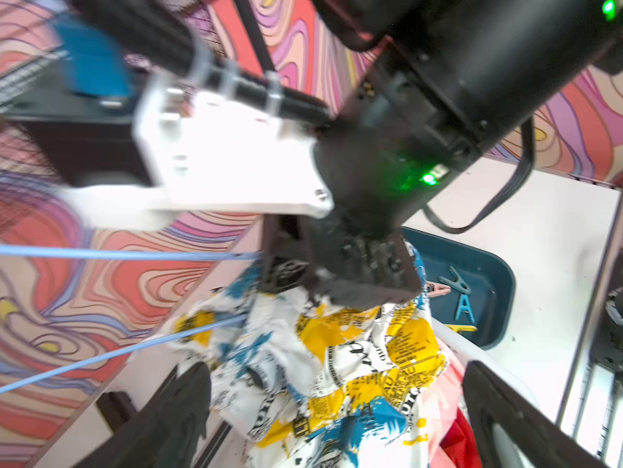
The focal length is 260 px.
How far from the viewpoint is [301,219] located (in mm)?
103

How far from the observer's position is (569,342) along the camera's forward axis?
1.225 feet

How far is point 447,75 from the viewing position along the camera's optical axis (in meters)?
0.077

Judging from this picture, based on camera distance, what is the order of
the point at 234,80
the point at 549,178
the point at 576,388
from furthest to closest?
the point at 549,178 → the point at 576,388 → the point at 234,80

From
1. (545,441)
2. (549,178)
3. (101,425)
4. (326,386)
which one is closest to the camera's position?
(545,441)

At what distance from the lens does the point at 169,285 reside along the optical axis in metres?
0.674

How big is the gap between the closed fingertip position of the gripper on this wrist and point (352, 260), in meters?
0.040

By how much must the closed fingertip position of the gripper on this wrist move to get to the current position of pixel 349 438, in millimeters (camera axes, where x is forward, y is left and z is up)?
(179, -31, -152)

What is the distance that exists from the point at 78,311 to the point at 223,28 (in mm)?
605

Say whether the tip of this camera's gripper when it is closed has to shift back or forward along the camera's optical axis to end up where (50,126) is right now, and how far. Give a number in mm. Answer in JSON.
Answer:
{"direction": "back", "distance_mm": 19}

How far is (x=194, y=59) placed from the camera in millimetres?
77

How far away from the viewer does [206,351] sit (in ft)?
0.653

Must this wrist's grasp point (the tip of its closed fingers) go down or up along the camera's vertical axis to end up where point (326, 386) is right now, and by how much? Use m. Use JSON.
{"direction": "down", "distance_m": 0.105}

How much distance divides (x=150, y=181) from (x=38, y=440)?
0.814m

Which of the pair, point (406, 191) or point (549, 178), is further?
point (549, 178)

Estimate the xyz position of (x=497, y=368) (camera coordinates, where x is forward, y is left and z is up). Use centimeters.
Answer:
(30.9, -23.4, -15.8)

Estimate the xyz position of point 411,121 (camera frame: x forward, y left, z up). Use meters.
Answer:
(0.085, -0.034, 0.035)

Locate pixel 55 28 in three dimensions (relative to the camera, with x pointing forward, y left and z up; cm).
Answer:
(6.8, 6.1, 4.6)

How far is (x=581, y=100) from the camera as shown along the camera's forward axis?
1.496ft

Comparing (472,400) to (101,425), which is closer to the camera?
(472,400)

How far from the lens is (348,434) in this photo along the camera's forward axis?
0.278m

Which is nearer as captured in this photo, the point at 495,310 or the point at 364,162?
the point at 364,162

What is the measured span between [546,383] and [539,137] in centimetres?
49.0

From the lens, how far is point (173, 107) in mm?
88

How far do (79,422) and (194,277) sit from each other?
0.335 meters

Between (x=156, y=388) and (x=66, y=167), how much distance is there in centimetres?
62.8

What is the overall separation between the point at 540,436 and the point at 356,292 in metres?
0.062
